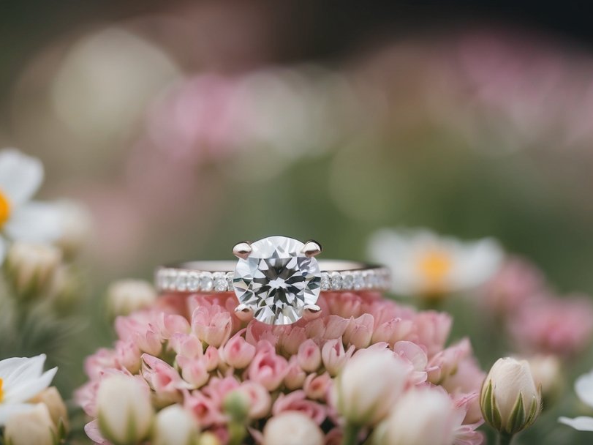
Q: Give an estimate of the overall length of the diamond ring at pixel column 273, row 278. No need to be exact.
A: 2 cm
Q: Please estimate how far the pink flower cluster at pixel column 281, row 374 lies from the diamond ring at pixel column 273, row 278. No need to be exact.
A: 1 cm
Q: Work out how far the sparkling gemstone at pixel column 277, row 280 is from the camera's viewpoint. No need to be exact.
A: 10 cm
